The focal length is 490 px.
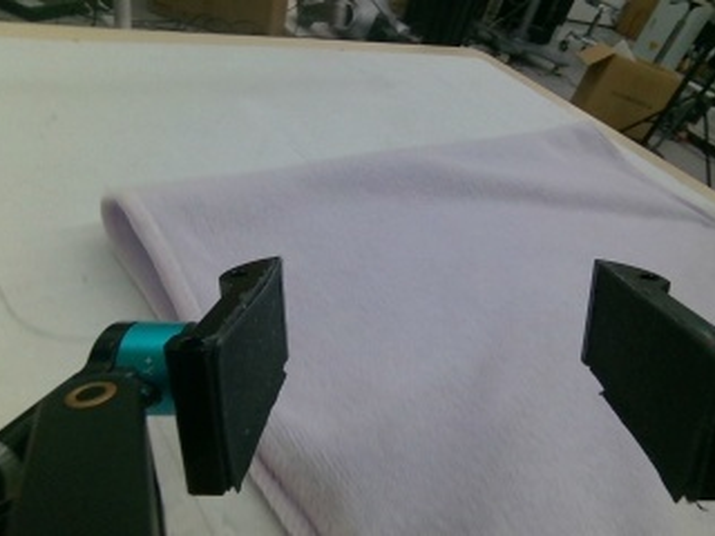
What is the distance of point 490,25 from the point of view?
3074 mm

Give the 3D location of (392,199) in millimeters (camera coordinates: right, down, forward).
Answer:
(19, -36, 259)

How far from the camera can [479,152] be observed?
0.335m

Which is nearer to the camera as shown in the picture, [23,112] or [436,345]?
[436,345]

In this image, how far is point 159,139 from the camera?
246mm

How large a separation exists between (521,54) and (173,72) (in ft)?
10.647

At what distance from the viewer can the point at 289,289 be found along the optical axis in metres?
0.191

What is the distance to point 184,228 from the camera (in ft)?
0.660

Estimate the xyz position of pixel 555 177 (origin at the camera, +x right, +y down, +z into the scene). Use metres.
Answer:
(0.142, -0.065, 0.340)

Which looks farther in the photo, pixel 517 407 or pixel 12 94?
pixel 12 94

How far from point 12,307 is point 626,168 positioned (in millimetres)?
418

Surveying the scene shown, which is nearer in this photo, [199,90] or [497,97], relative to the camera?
[199,90]

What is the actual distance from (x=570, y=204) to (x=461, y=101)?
0.145 m

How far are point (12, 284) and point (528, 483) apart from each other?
17.8 cm

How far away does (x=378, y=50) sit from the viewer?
45.4 cm

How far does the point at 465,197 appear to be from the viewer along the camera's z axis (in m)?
0.282

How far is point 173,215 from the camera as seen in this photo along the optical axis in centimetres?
20.5

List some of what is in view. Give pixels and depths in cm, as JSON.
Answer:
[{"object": "towel", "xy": [452, 278], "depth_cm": 22.3}]
